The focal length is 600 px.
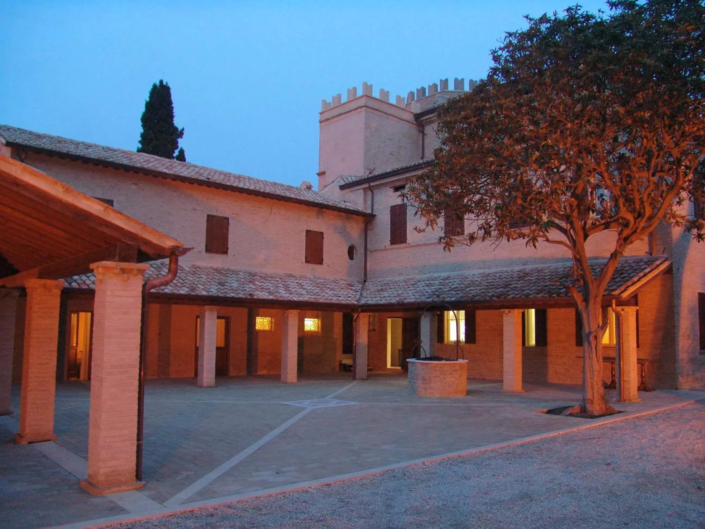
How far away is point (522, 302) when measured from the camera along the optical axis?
15672 mm

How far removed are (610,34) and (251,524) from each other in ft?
34.7

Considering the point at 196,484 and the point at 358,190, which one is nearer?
the point at 196,484

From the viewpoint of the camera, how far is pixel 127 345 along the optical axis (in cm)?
652

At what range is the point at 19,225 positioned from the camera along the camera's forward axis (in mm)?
7180

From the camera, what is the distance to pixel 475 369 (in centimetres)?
2014

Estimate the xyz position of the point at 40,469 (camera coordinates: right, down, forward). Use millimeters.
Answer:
(-3800, 2495, 7309)

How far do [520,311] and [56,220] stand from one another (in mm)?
12600

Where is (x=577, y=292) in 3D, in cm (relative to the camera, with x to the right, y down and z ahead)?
(462, 58, 1232)

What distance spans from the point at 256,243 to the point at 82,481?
43.7 ft

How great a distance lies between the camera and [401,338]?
78.2ft

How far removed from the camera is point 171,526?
5.34 metres

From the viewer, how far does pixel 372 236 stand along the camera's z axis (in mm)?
22547

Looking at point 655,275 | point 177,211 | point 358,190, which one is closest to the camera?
point 655,275

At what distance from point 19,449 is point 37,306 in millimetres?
1991

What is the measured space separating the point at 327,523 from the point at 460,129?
9.42 metres

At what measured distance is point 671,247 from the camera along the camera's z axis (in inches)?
625

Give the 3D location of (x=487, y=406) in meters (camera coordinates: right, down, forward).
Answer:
(2.99, 3.15, 13.30)

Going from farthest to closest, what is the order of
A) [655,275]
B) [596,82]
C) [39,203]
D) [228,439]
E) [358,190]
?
[358,190]
[655,275]
[596,82]
[228,439]
[39,203]

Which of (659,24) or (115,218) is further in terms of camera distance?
(659,24)

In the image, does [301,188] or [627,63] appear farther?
[301,188]

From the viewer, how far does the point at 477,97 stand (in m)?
12.6

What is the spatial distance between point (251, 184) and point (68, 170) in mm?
5650
